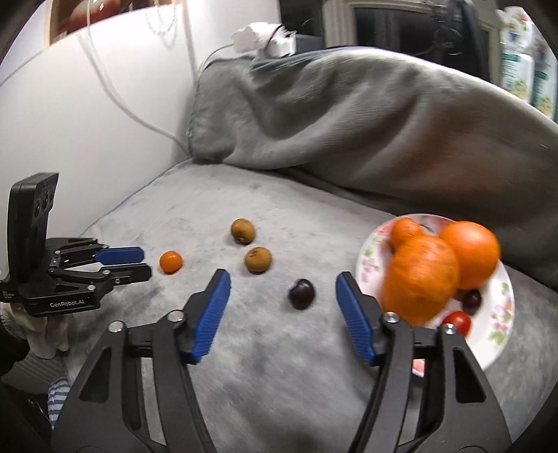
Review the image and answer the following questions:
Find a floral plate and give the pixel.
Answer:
(502, 314)

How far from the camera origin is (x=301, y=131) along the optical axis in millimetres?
282

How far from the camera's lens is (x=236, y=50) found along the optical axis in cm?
33.0

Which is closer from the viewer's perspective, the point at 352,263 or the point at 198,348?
the point at 198,348

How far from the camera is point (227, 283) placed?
0.115 metres

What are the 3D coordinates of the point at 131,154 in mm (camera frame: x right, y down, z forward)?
(-307, -133, 348)

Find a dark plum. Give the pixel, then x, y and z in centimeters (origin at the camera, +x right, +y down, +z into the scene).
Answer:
[302,294], at (1.8, 6.2, 17.2)

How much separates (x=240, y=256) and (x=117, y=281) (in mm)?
134

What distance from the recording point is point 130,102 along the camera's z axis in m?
0.298

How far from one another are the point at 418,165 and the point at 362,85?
0.361ft

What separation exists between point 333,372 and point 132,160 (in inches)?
18.77

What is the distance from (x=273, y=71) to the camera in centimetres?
22.4

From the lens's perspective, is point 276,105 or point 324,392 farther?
point 276,105

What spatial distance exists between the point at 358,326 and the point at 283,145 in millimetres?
275

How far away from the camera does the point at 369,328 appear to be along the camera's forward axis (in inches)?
2.75

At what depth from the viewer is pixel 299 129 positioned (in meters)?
0.282

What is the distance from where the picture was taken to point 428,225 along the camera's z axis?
7.86 inches

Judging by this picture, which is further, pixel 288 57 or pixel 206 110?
pixel 206 110

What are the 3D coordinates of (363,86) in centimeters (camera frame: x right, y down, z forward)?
(9.4, -15.1, 19.5)
